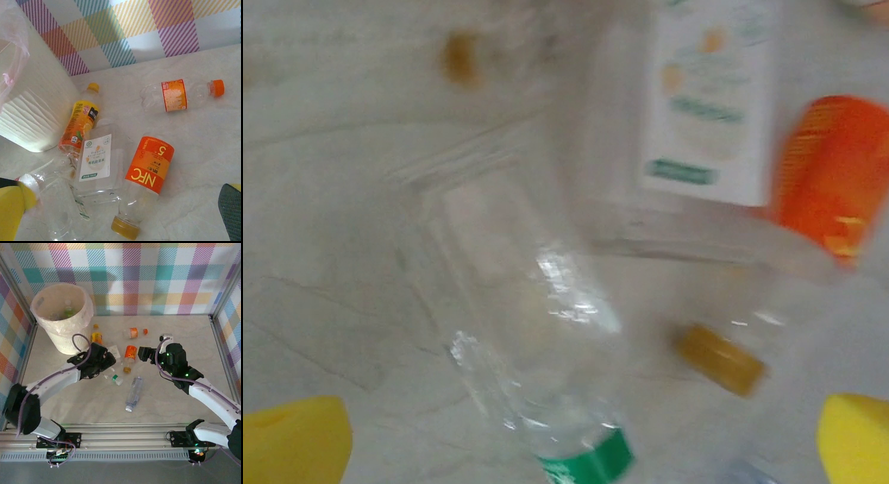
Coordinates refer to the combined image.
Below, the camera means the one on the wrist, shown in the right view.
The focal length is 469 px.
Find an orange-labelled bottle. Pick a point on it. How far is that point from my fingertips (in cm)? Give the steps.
Where the fingertips would meet: at (582, 420), depth: about 9.3 cm
Orange-labelled bottle: at (836, 173), depth: about 21.0 cm
Forward = object depth - fingertip depth = 21.0 - 9.3 = 11.7 cm
Right of the fingertips: about 11.5 cm
Down from the fingertips: about -6.7 cm
Straight-line distance = sqrt(forward^2 + right^2 + down^2) = sqrt(11.7^2 + 11.5^2 + (-6.7)^2) = 17.7 cm
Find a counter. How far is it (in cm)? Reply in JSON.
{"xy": [313, 253], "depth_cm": 17.0}
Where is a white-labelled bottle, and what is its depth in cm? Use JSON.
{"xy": [705, 88], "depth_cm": 18.0}
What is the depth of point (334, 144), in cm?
17.2
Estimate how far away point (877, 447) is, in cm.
7.7
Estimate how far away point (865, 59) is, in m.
0.300
